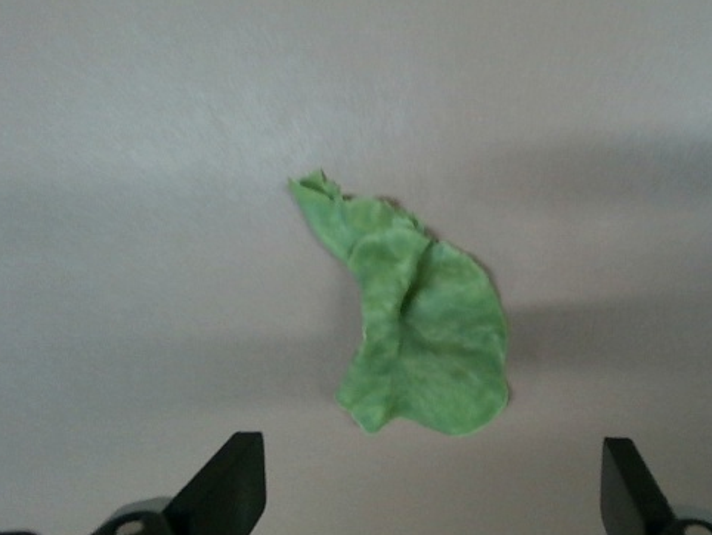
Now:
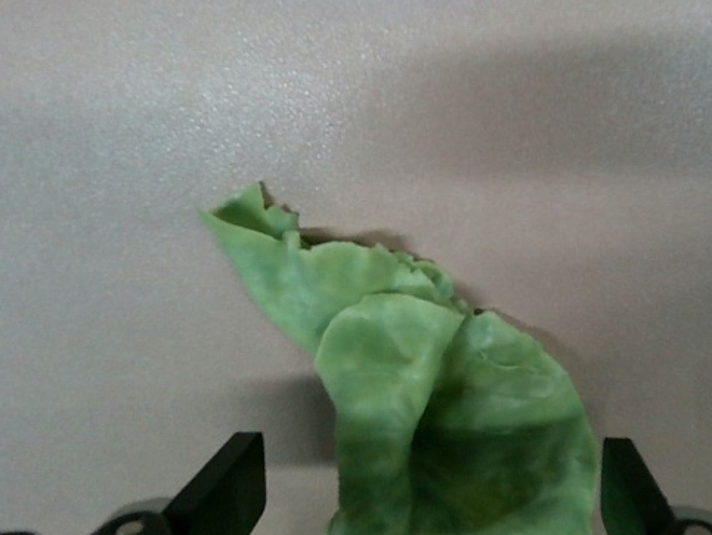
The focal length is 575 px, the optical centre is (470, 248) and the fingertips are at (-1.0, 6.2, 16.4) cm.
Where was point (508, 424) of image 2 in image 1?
[454, 302]
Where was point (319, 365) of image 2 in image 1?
[351, 265]
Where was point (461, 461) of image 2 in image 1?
[428, 323]
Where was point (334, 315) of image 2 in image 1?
[359, 239]
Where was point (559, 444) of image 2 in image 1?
[483, 317]
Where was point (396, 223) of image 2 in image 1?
[395, 193]
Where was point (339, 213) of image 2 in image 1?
[363, 186]
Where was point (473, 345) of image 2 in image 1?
[435, 258]
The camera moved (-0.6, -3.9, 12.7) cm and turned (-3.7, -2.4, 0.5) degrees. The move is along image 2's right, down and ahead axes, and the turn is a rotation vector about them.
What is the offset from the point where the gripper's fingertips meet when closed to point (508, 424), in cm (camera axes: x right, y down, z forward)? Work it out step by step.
In image 1: (454, 302)
Lens distortion: small
Without the rotation = (454, 302) rotated by (3.7, 2.4, -0.5) degrees = (478, 265)
Parallax in y = 265 - 424 = -159 px
Pixels from centre = 265 - 248 = 17 px
Depth = (focal length · move down - pixels from centre · move ahead) / parallax = (575 · (-3.9) - 17 · 12.7) / (-159) = (-2242.5 - 215.9) / (-159) = -2458.4 / (-159) = 15.5 cm
Right of the camera = (x - centre x) · depth / focal length = (508 - 470) · 15.5 / 575 = 1.0 cm
Down from the camera = (y - centre y) · depth / focal length = (424 - 248) · 15.5 / 575 = 4.7 cm
Offset = (right, down, depth) - fingertips = (1.0, 4.7, 15.5) - (-1.0, 6.2, 16.4) = (2.0, -1.5, -0.9) cm
Between the fingers? maybe
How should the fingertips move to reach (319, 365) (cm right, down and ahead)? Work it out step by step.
In image 1: (351, 265)
Lens distortion: small
Without the rotation = (351, 265) rotated by (3.7, 2.4, -0.5) degrees = (376, 229)
Parallax in y = 229 - 365 = -136 px
Pixels from centre = 229 - 248 = -19 px
Depth = (focal length · move down - pixels from centre · move ahead) / parallax = (575 · (-3.9) - (-19) · 12.7) / (-136) = (-2242.5 - (-241.3)) / (-136) = -2001.2 / (-136) = 14.7 cm
Right of the camera = (x - centre x) · depth / focal length = (319 - 470) · 14.7 / 575 = -3.9 cm
Down from the camera = (y - centre y) · depth / focal length = (365 - 248) · 14.7 / 575 = 3.0 cm
Offset = (right, down, depth) - fingertips = (-3.9, 3.0, 14.7) - (-1.0, 6.2, 16.4) = (-2.9, -3.2, -1.7) cm
Between the fingers? no
